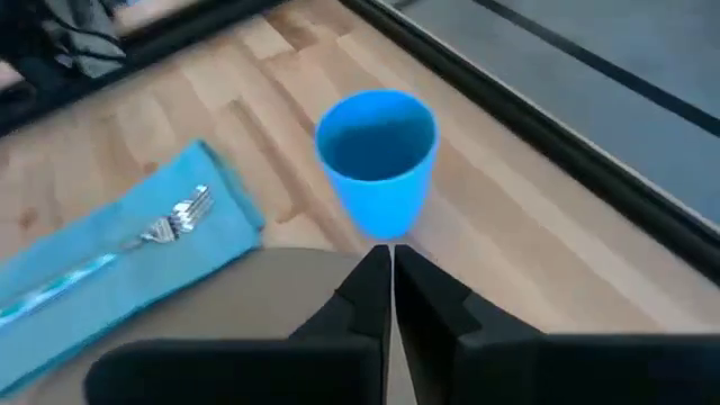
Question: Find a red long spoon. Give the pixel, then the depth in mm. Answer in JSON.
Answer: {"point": null, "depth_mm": null}

Question: Give an estimate of the distance between the spot at (95,48) and the fork seen at (169,225). (in mm) Answer in JSON.
Answer: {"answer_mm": 295}

